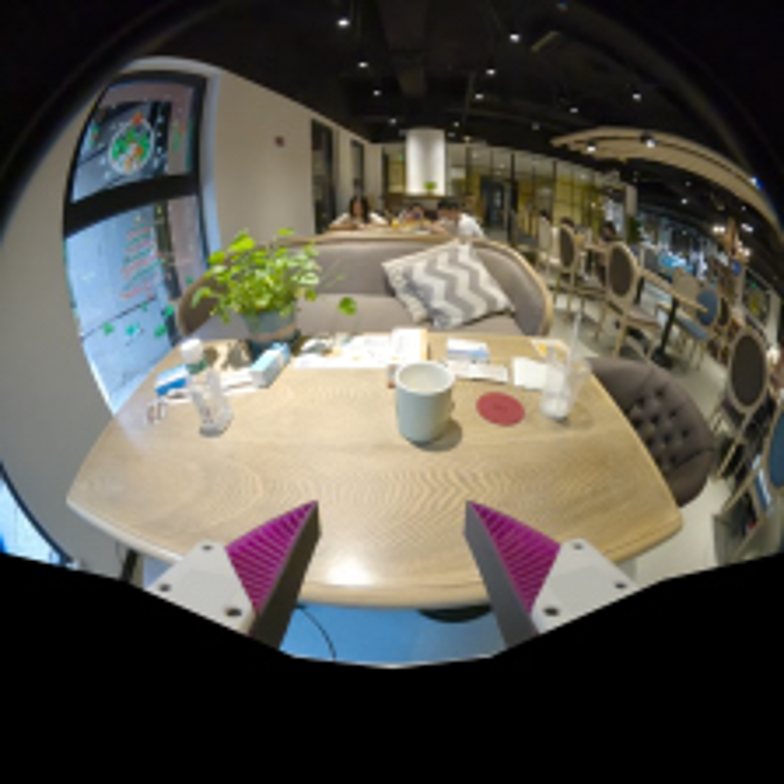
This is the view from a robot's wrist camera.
How many cm is the white mug from the camera along each axis? The axes are x right, y down, z forward; give signed x, y, z.
[4.0, 1.3, 41.7]

Assuming the axes x right, y down, z forward, what is the location of the green potted plant in cm relative to the camera?
[-30.0, -23.7, 58.5]

